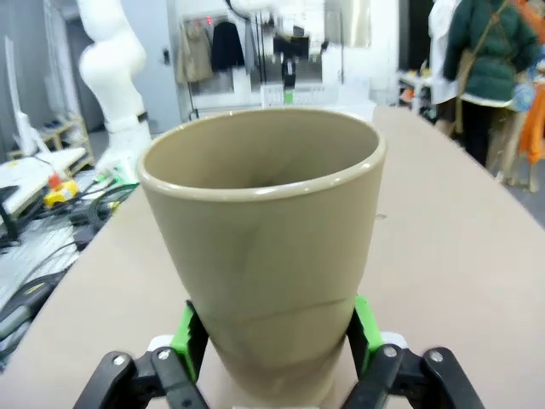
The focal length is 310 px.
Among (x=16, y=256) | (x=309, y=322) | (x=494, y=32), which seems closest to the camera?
(x=309, y=322)

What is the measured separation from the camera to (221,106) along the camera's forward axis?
3956 millimetres

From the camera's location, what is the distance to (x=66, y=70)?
11.335 feet

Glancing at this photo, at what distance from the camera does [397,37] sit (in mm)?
3262

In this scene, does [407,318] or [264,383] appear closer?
[264,383]

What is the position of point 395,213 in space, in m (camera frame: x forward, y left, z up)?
(0.359, -0.149, 0.003)

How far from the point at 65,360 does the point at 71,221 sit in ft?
1.805

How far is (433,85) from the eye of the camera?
73.27 inches

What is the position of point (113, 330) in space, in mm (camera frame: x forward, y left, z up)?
(232, 140, -100)

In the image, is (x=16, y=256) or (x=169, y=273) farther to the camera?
(x=16, y=256)

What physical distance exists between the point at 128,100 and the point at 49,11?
3.223 metres

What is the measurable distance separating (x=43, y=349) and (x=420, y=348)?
0.321 metres

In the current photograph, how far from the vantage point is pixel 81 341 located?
0.219 metres

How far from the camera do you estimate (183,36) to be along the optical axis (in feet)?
10.509

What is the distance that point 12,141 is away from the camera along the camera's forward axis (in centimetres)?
209.1

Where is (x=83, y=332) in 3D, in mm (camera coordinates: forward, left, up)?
(227, 172, -105)

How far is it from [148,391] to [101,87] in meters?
0.704

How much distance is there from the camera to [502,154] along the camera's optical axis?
5.407 ft

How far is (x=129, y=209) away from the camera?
1.343 feet

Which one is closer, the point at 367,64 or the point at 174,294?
the point at 174,294

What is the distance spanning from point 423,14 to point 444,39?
7.602 ft

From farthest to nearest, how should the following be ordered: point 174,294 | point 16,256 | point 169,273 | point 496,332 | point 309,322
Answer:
point 16,256
point 169,273
point 174,294
point 496,332
point 309,322

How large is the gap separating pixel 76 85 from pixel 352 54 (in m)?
4.098
